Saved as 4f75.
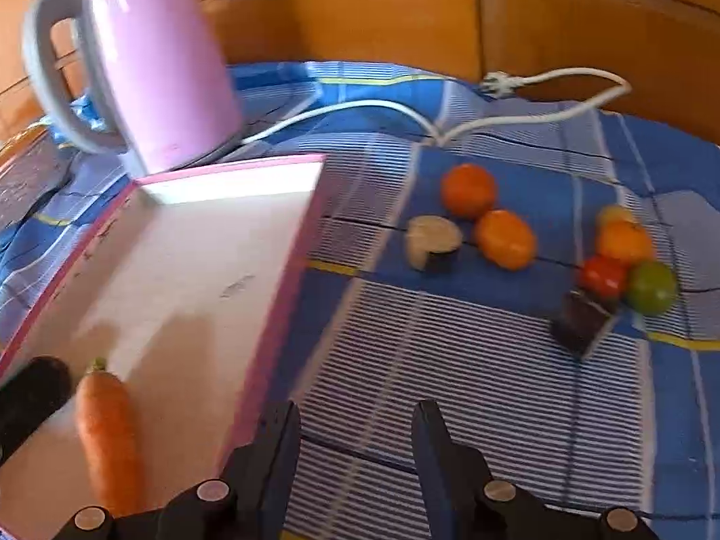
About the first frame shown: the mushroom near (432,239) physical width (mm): 33
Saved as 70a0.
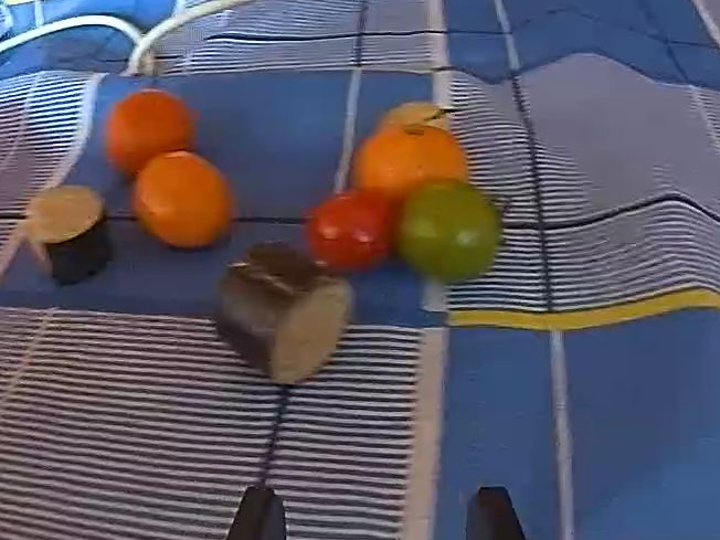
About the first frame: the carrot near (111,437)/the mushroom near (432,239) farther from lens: mushroom
